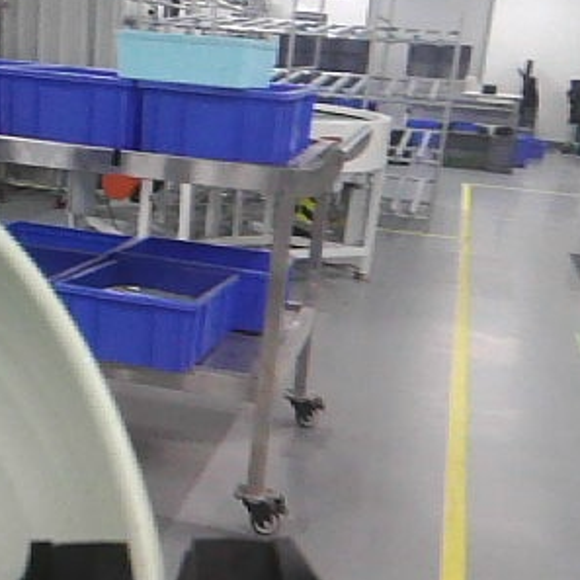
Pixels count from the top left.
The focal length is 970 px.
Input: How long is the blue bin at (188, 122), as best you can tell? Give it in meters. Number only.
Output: 0.32
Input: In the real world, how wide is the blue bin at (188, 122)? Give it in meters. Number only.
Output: 0.12
